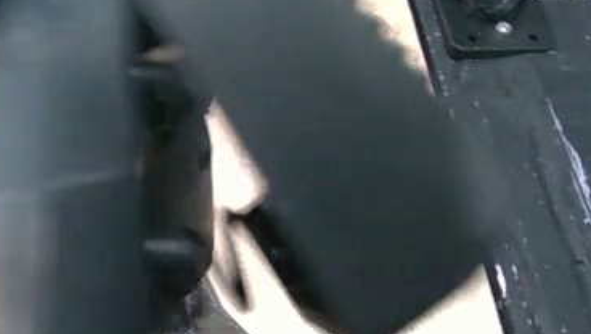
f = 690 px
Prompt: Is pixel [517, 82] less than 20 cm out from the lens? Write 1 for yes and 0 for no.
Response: 0

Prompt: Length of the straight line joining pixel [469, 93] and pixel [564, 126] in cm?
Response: 5.8 cm.

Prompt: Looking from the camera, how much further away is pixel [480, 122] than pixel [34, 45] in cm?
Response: 39.4 cm.

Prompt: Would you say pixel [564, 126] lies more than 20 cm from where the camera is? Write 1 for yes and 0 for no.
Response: 1

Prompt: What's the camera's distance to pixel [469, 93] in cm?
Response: 46.0 cm.

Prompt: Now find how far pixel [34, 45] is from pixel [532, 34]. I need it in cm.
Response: 47.6 cm.

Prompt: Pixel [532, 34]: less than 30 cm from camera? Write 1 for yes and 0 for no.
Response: 0

